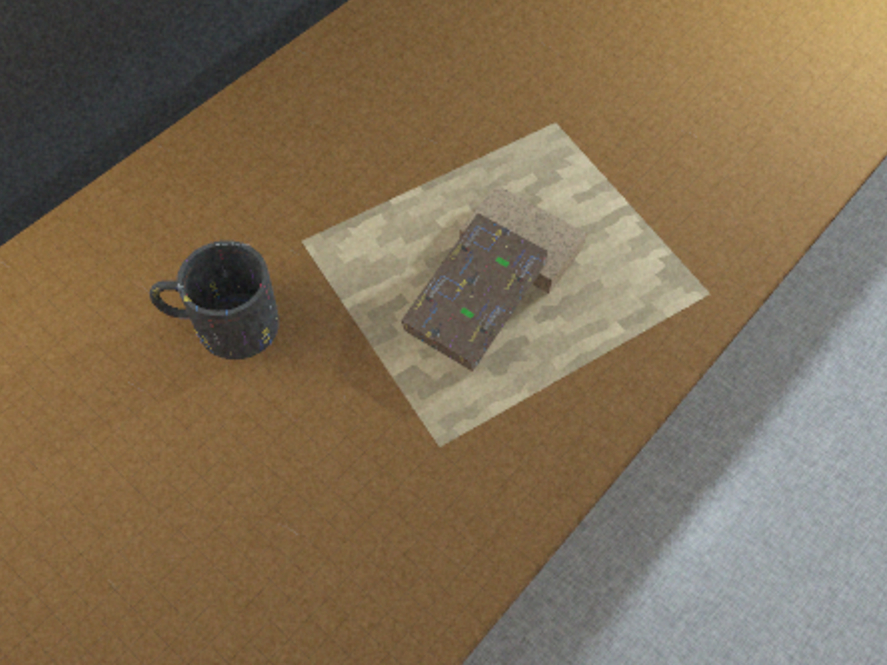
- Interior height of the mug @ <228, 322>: 8.5 cm
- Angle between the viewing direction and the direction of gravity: 31 deg
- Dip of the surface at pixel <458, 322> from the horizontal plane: 12 deg
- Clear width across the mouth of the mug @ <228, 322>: 7.6 cm
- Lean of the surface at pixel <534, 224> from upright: 90 deg
